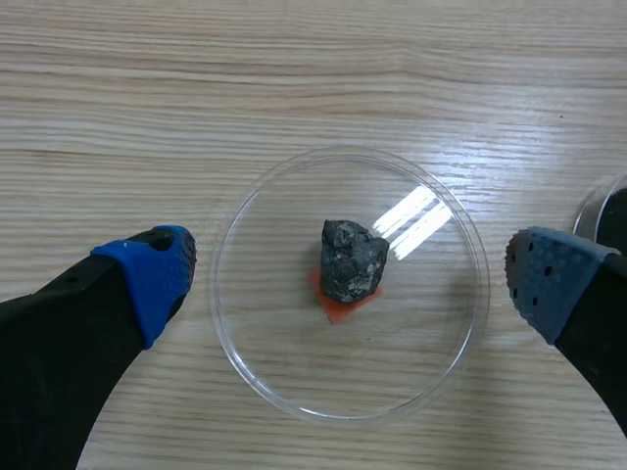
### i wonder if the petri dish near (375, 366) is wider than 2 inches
Yep.

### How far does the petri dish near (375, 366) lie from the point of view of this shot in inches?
5.2 inches.

